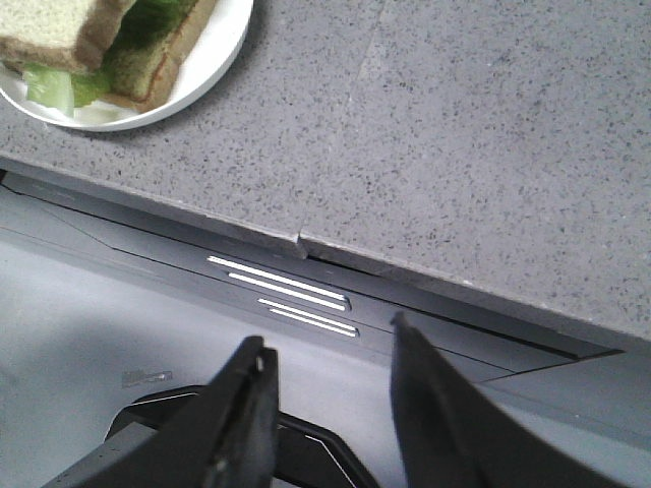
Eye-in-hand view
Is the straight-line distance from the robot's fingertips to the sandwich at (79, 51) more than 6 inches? yes
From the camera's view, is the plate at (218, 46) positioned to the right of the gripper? no
